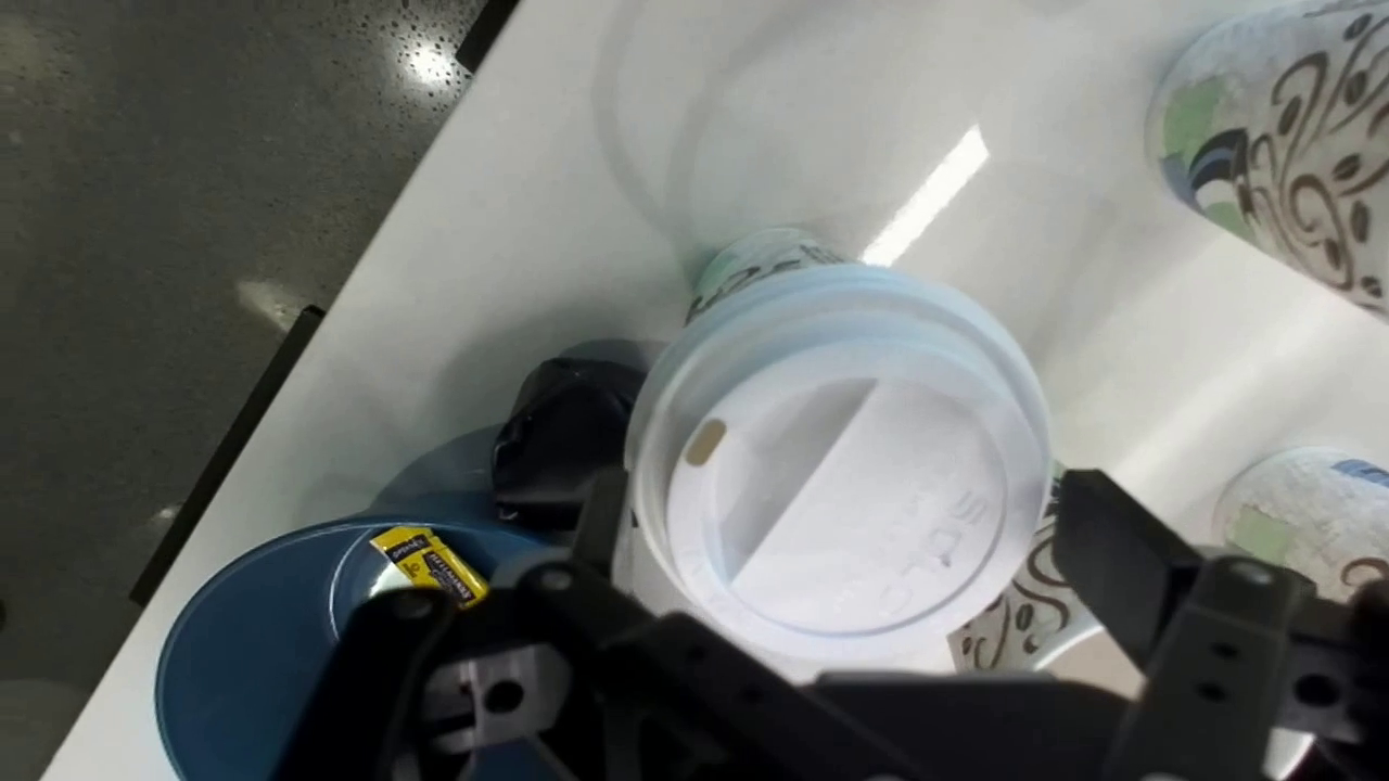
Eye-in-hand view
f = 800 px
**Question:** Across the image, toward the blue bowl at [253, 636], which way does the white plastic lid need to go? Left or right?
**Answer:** left

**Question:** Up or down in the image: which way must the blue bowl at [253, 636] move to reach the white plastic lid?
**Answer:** up

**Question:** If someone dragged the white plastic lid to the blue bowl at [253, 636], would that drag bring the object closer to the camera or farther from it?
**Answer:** farther

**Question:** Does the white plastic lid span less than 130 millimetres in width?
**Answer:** Yes.

